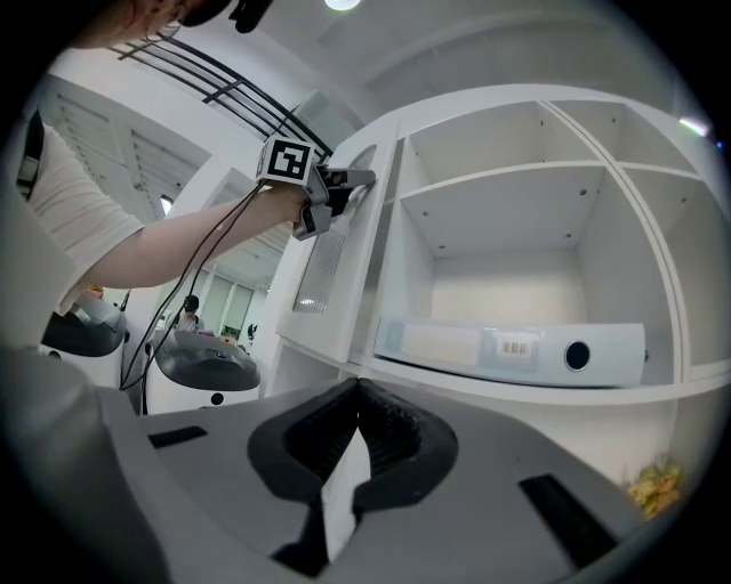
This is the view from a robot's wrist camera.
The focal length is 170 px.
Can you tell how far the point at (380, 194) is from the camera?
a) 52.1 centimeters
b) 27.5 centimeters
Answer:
b
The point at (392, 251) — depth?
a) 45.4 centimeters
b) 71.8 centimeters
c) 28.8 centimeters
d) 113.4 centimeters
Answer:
c
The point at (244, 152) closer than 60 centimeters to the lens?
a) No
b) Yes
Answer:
a
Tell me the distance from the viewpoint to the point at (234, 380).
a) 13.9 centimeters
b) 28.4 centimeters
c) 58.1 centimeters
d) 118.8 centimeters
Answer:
c
